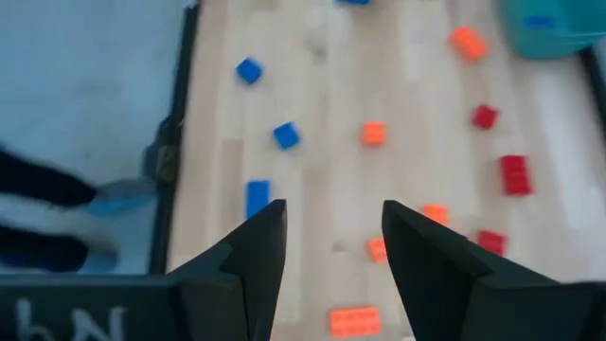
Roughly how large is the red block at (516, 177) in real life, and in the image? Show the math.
True size ≈ 6.3 cm
Opposite edges: (514, 155), (518, 194)
Apparent size = √((518 − 514)² + (194 − 155)²) = 39 px
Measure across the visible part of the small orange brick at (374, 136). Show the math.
True size ≈ 4.0 cm
Opposite edges: (374, 121), (374, 145)
Apparent size = 145 − 121 = 24 px
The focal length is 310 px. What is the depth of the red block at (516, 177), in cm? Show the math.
Distance = focal length × true size ÷ apparent size = 310 × 6.3 ÷ 39 = 50.1 cm
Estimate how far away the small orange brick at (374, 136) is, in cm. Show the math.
Distance = focal length × true size ÷ apparent size = 310 × 4.0 ÷ 24 = 51.7 cm
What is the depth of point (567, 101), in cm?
54.7
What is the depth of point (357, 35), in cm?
56.9
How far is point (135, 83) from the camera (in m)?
1.43
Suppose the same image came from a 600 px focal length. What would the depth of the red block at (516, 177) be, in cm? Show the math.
Distance = focal length × true size ÷ apparent size = 600 × 6.3 ÷ 39 = 96.9 cm
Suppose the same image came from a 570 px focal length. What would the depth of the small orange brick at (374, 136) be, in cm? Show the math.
Distance = focal length × true size ÷ apparent size = 570 × 4.0 ÷ 24 = 95.0 cm
